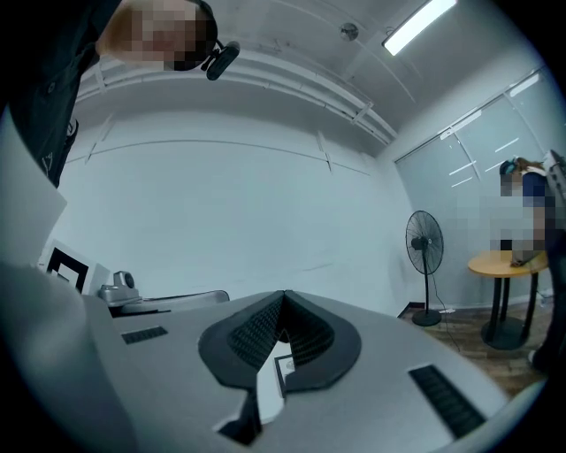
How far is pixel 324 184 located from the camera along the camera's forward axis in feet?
4.217

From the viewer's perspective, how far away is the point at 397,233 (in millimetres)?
1706

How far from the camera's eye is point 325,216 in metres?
1.178

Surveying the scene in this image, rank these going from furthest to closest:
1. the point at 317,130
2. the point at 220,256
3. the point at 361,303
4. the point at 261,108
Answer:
the point at 317,130, the point at 261,108, the point at 361,303, the point at 220,256

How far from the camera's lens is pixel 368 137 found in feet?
6.787

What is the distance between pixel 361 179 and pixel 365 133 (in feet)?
4.682

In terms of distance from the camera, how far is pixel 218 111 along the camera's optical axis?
105.3cm

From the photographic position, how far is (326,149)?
4.910 feet

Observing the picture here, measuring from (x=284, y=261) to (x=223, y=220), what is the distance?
50.3 cm

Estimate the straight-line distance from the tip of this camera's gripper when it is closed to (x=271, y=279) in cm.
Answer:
81.6

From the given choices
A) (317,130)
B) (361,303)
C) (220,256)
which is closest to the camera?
(220,256)

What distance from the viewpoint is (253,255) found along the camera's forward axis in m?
0.855

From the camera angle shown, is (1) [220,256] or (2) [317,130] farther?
(2) [317,130]

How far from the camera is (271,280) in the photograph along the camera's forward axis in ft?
2.810

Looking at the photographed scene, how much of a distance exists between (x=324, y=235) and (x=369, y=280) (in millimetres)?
749

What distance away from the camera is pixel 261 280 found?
830mm

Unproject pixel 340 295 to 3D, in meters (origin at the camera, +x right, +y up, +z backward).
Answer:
(0.501, -0.616, -1.027)

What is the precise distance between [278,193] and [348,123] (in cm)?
239.2

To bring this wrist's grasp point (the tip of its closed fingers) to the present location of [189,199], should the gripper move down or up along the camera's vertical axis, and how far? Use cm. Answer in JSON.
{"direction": "up", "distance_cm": 22.4}

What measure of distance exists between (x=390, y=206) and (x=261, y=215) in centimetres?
209.2

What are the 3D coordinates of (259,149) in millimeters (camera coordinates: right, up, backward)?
(-215, 688, -1097)

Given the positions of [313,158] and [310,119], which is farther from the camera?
[310,119]

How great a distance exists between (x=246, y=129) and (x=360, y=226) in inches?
61.19

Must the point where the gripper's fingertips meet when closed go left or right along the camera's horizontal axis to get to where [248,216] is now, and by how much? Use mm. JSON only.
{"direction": "left", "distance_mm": 233}

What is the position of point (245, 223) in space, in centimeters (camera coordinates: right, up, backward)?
(-25.9, 1.2, -88.8)

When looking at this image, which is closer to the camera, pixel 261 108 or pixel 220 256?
pixel 220 256

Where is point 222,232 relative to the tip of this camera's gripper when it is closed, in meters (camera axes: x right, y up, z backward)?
(-0.386, 0.007, -0.707)
